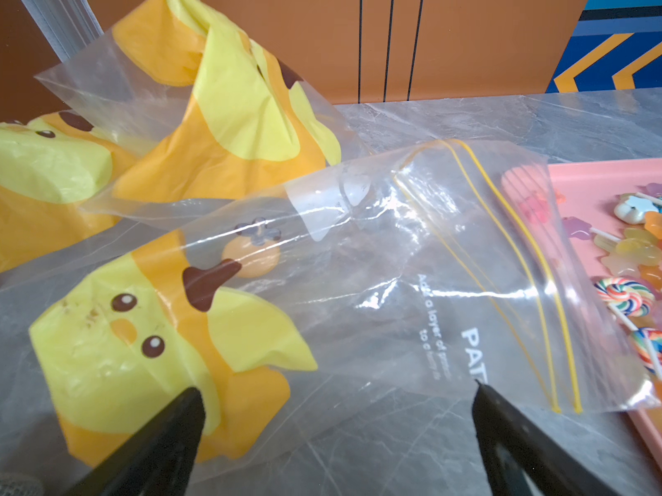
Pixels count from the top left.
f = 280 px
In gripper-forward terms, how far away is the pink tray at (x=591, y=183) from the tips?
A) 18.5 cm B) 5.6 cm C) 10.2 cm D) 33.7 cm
A
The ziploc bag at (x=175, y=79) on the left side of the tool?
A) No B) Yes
B
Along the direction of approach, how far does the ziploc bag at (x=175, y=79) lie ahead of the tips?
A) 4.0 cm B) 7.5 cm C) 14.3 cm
B
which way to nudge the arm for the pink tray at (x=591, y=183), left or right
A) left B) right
B
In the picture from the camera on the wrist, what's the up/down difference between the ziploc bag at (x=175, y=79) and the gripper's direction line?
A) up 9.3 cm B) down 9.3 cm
A
